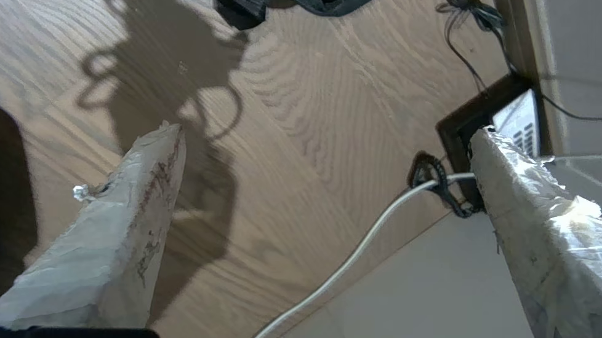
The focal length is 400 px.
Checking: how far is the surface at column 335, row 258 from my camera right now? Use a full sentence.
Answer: Seen from the camera, the surface at column 335, row 258 lies at a depth of 776 millimetres.
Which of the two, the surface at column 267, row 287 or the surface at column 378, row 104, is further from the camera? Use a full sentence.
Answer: Comparing the surface at column 378, row 104 and the surface at column 267, row 287, the more distant object is the surface at column 267, row 287.
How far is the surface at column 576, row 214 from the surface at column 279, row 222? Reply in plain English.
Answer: Straight-line distance, the surface at column 576, row 214 to the surface at column 279, row 222: 608 millimetres.
